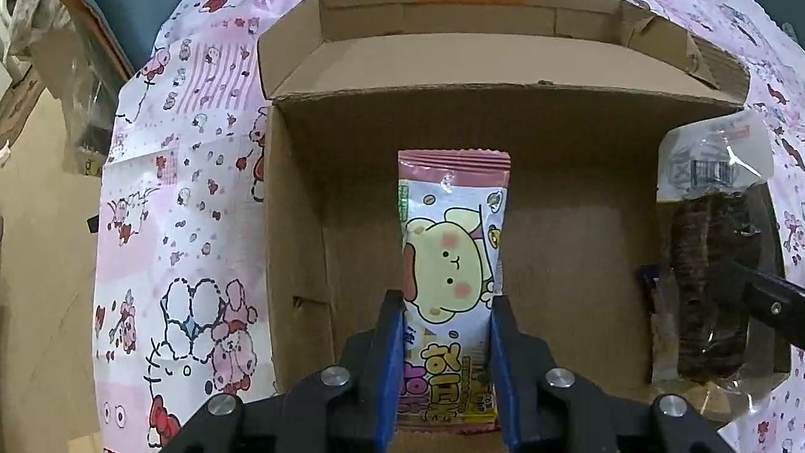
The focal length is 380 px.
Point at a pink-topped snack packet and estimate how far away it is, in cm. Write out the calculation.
Position in the image: (450, 194)
Edge pixels: (404, 290), (499, 290)
Size in pixels = 499 − 404 = 95 px
True size ≈ 2.9 cm
Distance from the camera = focal length × true size ÷ size in pixels = 380 × 2.9 ÷ 95 = 11.6 cm
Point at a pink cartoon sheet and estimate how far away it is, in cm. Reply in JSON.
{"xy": [181, 313], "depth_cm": 22.1}
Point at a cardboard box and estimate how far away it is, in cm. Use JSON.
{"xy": [369, 72], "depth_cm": 17.4}
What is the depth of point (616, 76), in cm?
18.8
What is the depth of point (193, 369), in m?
0.203
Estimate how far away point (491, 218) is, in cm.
11.5
